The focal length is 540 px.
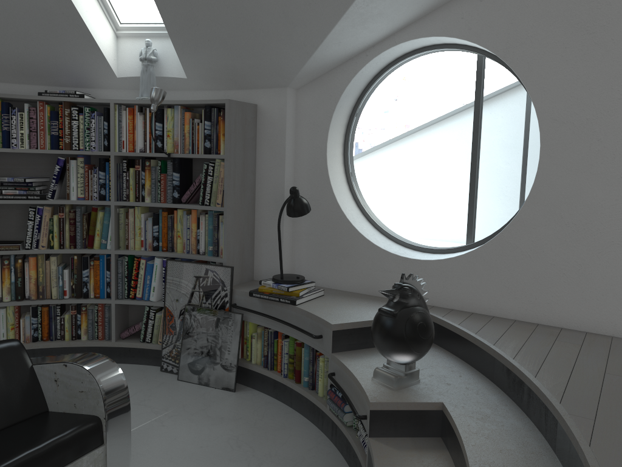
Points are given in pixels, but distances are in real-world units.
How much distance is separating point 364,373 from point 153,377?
1.90 meters

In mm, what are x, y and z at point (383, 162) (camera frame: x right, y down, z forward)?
(3259, -2479, 24172)

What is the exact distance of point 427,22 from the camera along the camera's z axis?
3.51 m

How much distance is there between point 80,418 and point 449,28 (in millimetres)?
3025

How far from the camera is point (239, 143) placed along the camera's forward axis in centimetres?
395

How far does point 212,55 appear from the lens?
388 cm

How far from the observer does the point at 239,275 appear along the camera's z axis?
161 inches

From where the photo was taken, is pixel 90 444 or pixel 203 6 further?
pixel 203 6

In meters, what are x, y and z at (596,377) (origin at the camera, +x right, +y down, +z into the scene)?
(1.29, 0.73, 2.44)

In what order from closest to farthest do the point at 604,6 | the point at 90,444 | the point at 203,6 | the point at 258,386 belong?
the point at 90,444, the point at 604,6, the point at 203,6, the point at 258,386

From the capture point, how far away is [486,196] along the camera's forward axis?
3907 cm

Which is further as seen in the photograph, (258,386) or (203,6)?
(258,386)

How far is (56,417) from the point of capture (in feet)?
8.21

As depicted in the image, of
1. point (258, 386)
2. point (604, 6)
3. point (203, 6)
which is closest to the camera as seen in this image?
point (604, 6)

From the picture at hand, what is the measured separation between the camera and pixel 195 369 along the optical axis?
3918 mm

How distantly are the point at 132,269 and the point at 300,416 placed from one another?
182 cm

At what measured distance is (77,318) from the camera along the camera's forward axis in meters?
4.26

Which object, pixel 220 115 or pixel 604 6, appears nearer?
pixel 604 6

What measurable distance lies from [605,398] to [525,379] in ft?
1.08

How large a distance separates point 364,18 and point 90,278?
282 cm

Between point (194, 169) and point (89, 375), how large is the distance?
217 cm

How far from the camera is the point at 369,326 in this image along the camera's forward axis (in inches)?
127

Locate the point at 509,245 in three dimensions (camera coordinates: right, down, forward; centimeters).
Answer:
(123, 17, 333)
